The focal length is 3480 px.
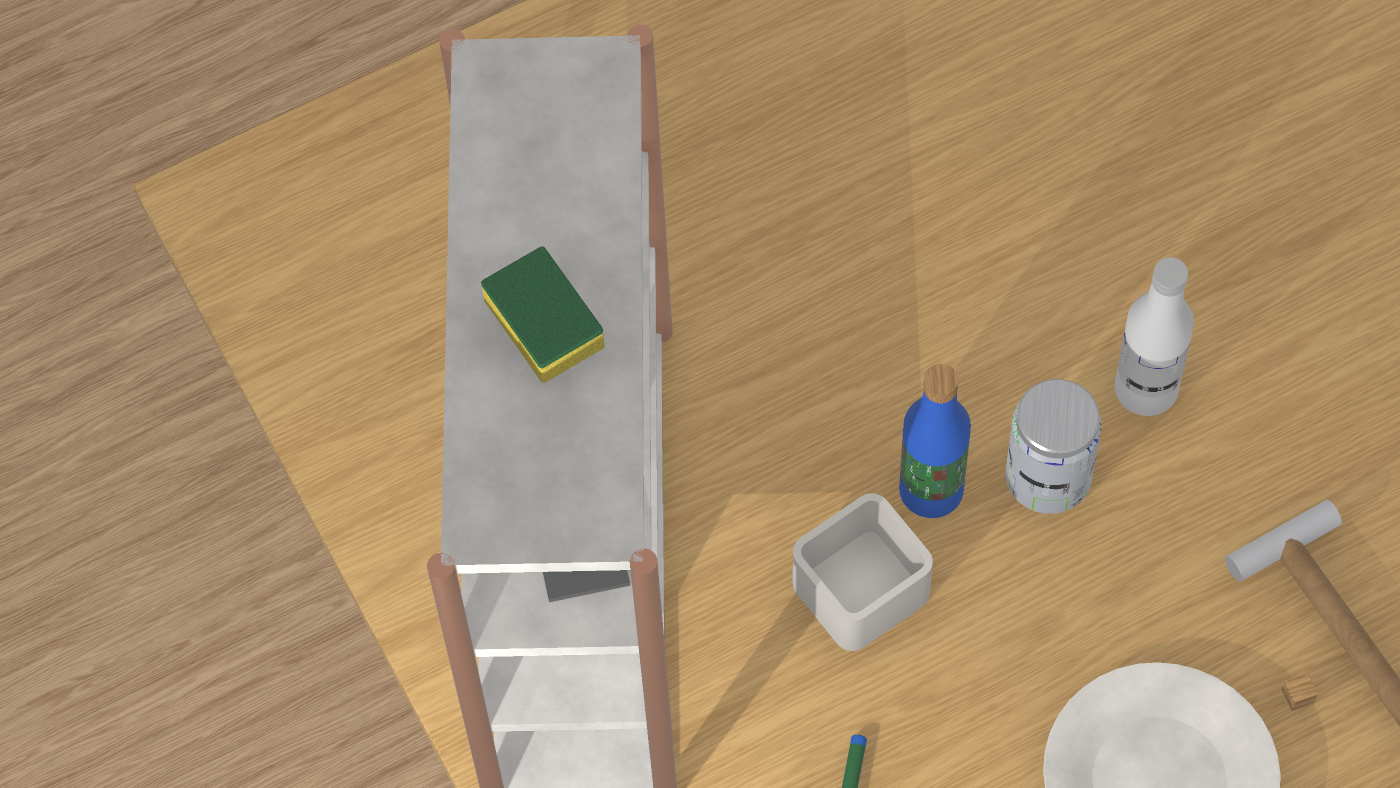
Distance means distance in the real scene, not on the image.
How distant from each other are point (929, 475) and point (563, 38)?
1.869 feet

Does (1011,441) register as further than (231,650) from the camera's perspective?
No

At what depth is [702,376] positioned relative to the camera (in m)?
3.28

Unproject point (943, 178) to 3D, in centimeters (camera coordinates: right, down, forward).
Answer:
(23.6, -20.9, 336.9)

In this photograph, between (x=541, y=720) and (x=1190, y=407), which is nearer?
(x=541, y=720)

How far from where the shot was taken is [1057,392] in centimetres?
311.8

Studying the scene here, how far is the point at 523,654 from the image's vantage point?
109.86 inches

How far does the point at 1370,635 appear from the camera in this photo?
3153mm

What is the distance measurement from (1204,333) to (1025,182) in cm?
23.2

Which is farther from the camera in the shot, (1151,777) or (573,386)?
(1151,777)

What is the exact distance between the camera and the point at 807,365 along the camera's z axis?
129.32 inches

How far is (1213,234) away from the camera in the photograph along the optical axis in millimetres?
3336

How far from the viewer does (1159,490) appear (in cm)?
322.1

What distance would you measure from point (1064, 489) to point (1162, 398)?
0.469 feet

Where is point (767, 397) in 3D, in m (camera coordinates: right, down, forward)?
(0.063, 0.003, 3.271)

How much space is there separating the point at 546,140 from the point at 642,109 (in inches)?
5.96

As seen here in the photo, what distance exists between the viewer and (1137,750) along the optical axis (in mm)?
3106
